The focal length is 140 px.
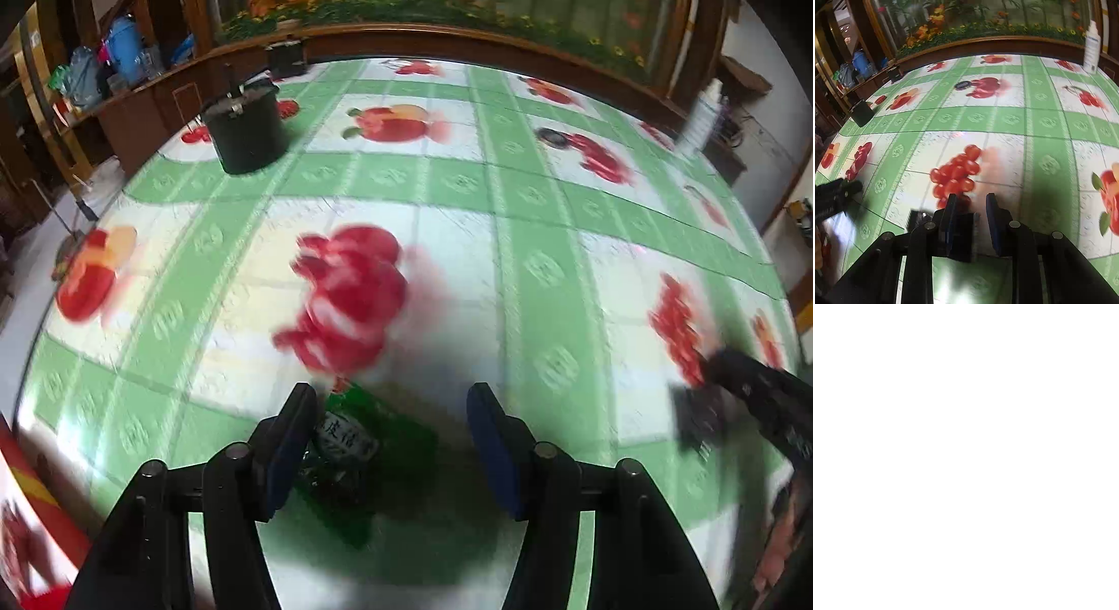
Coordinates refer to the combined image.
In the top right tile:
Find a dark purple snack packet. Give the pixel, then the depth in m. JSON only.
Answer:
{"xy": [962, 230], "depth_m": 0.107}

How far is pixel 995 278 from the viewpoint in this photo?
8.1cm

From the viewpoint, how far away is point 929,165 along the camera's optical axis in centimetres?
16.6

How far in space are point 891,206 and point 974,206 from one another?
0.099 m

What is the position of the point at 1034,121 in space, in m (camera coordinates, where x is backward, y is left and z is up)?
(-0.174, -0.089, 0.042)

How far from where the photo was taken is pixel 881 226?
13.0 centimetres

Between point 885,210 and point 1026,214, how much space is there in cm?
15.4

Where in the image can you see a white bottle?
[1091, 50]

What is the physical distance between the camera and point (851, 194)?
0.146 m

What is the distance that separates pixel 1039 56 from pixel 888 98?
0.472 metres

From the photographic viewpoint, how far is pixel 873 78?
1.040 meters

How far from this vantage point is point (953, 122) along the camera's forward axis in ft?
0.672

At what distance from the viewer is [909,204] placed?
5.51 inches

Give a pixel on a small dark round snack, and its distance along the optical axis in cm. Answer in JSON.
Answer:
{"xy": [962, 85], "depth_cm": 27.5}

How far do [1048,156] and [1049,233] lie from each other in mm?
80

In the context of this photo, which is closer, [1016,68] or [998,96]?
[998,96]

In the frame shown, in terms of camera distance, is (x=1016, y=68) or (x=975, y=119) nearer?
(x=975, y=119)

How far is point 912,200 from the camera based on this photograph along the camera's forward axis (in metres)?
0.143

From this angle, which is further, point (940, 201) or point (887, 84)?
point (887, 84)

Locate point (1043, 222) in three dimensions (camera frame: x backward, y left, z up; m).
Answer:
(-0.100, -0.066, -0.060)
